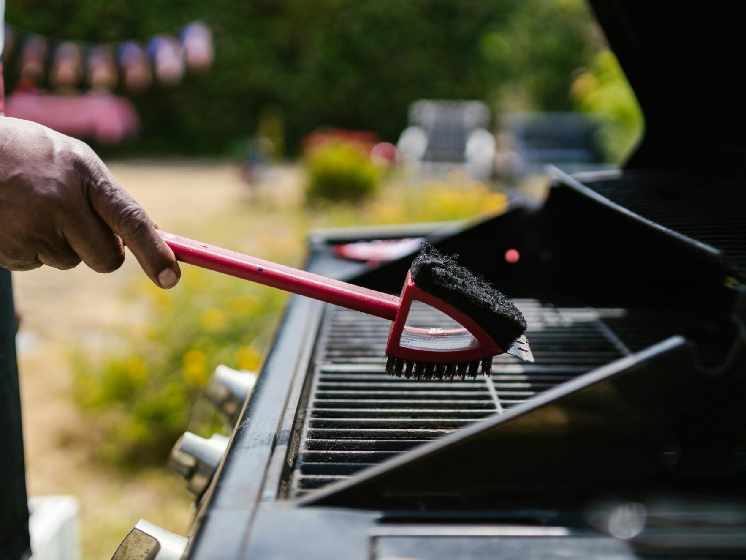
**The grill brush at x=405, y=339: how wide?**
9.4cm

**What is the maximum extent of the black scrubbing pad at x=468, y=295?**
9.1cm

